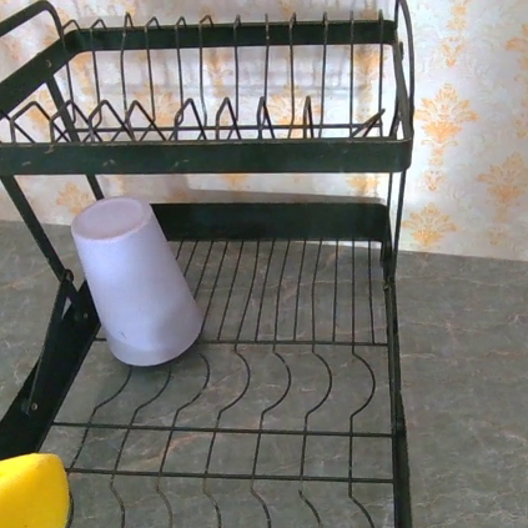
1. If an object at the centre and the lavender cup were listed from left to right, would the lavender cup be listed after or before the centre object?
before
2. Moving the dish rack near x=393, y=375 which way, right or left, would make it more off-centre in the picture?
right
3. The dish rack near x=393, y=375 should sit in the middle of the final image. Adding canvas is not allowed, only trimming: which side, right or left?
left
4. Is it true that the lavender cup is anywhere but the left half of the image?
no
